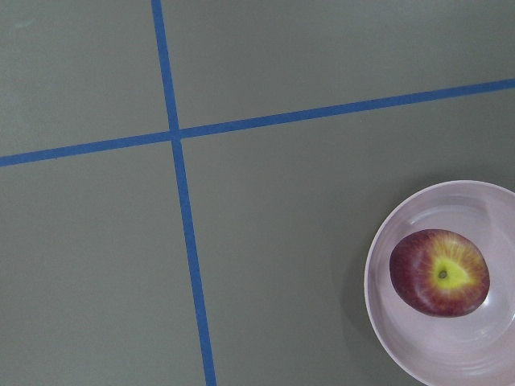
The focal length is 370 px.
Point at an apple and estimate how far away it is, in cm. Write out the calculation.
Pixel: (438, 269)
Endpoints: (439, 229), (439, 316)
Span in pixels = 316 - 229 = 87 px
Real span: about 7.2 cm
Depth = focal length * real span / span in pixels = 370 * 7.2 / 87 = 30.6 cm
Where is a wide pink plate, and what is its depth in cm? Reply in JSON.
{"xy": [467, 350], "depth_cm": 36.8}
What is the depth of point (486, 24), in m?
0.399
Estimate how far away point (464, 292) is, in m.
0.303
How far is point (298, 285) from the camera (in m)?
0.376
